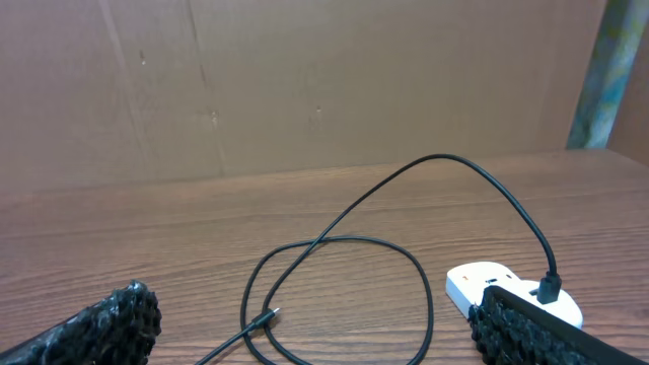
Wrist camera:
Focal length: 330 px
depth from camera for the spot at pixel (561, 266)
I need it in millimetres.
Estimated at 349mm.

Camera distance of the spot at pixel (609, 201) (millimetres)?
Maybe 453mm.

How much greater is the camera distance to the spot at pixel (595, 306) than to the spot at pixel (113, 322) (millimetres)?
The spot at pixel (595, 306) is farther by 225mm.

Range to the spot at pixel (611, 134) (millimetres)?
Maybe 611mm.

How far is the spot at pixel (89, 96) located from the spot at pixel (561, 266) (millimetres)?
I'd say 746mm.

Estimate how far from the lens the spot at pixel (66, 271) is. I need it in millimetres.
About 412mm from the camera.

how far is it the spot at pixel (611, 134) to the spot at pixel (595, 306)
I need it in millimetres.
Approximately 473mm.

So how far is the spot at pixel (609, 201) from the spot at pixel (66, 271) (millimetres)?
About 730mm, straight-line.

